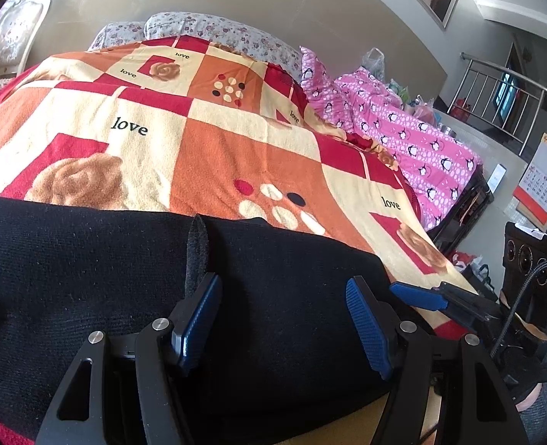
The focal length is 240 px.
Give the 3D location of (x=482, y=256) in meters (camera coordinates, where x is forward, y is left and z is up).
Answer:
(1.233, -1.549, -0.252)

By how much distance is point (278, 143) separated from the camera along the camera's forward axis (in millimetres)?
390

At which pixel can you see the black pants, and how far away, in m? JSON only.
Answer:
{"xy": [95, 279], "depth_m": 0.091}

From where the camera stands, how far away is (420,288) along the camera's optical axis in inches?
6.91

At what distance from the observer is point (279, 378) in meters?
0.092

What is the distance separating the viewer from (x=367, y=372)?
10.9cm

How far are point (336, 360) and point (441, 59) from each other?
8.401 ft

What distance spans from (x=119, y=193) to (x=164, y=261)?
0.112 metres

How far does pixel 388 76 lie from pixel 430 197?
1.197 metres

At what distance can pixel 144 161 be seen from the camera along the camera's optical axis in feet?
0.766

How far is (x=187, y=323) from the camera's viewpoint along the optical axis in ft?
0.244

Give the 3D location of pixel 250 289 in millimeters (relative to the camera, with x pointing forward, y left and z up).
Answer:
(122, 13, -36)

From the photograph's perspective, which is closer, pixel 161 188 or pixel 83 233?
pixel 83 233

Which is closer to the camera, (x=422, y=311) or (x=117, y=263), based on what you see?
(x=117, y=263)

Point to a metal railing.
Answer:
[536, 98]

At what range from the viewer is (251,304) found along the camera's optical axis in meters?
0.117

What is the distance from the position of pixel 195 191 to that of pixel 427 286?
12.50 inches

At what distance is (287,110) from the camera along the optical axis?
886mm

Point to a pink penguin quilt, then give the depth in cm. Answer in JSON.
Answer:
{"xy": [413, 145], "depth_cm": 91.2}

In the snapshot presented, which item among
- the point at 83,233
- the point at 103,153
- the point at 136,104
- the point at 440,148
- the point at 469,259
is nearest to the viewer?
the point at 83,233
